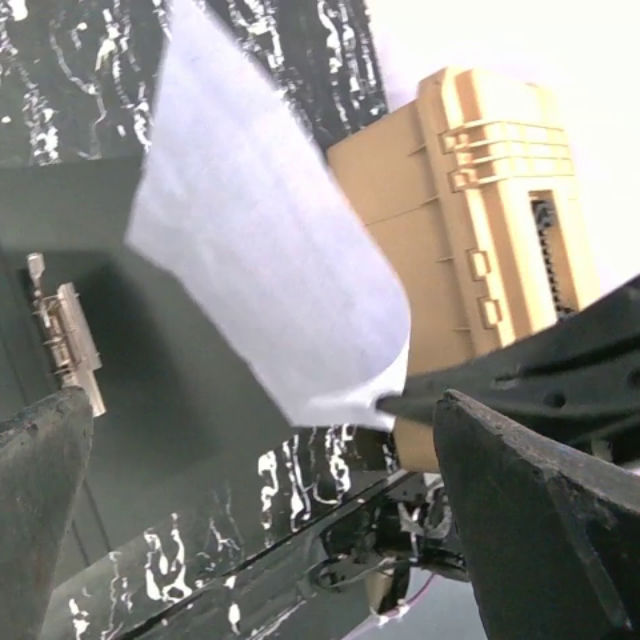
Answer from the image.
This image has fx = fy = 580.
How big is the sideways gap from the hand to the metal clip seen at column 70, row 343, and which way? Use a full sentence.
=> I need to move sideways to line up with the metal clip seen at column 70, row 343, and the move is 153 millimetres to the left.
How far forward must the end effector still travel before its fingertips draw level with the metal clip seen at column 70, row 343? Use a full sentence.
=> The axial distance from the jaws to the metal clip seen at column 70, row 343 is 194 millimetres.
